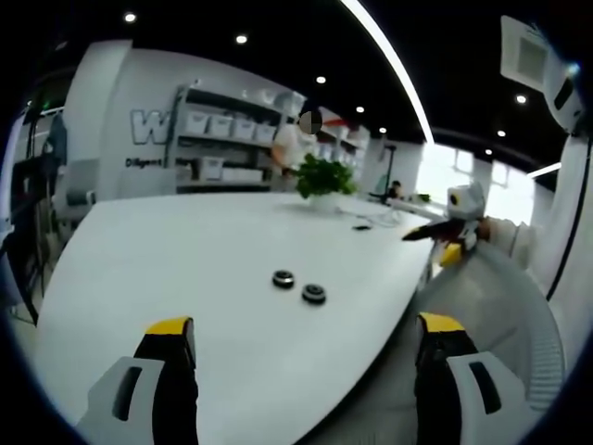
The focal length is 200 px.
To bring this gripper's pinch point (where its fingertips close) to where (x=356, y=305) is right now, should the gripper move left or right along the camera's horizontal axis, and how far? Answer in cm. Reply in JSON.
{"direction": "right", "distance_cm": 9.6}

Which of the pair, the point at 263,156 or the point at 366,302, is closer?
the point at 366,302

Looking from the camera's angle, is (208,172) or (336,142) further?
(336,142)

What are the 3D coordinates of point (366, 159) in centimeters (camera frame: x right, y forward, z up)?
(182.2, 511.1, 189.6)

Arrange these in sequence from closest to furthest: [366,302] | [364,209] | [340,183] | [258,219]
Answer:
[366,302], [258,219], [340,183], [364,209]

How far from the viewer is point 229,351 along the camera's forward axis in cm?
19.5

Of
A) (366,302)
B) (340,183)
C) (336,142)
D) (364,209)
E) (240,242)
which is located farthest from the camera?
(336,142)

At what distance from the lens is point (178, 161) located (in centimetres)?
217.8

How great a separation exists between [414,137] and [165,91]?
18.808 feet

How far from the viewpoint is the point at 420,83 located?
2.30m

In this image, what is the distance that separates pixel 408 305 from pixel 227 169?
2.63 m

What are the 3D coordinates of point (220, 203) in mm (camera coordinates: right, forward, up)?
(-412, 931, 121)

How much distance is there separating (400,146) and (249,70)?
437.0 cm

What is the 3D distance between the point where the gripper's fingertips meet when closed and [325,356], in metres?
0.15

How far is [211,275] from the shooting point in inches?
13.55

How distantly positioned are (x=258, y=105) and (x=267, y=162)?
112.0cm

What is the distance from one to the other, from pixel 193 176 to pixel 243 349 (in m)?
2.61

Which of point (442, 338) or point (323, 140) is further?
point (323, 140)

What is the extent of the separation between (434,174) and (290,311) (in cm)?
550.0

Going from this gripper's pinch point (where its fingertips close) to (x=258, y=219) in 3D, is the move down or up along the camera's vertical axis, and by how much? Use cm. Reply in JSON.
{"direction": "up", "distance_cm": 9.0}

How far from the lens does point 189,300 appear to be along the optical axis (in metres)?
0.26

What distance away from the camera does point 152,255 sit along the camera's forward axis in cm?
35.1

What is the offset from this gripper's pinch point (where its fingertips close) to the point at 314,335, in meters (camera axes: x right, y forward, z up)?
(0.015, 0.135, -0.095)

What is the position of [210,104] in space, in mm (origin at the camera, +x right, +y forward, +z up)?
(-1224, 2072, 1658)

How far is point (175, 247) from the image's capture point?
1.353 feet

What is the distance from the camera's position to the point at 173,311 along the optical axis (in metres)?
0.23

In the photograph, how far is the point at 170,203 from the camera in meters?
0.80
